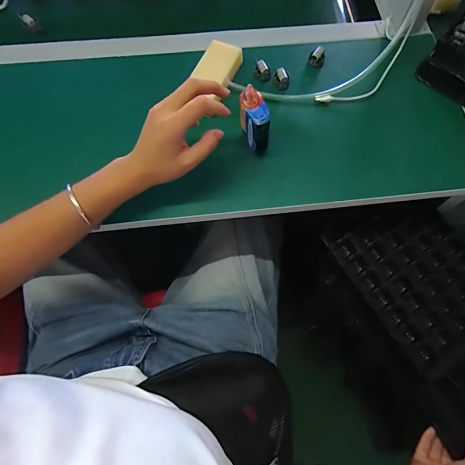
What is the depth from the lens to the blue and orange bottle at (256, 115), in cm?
43.3
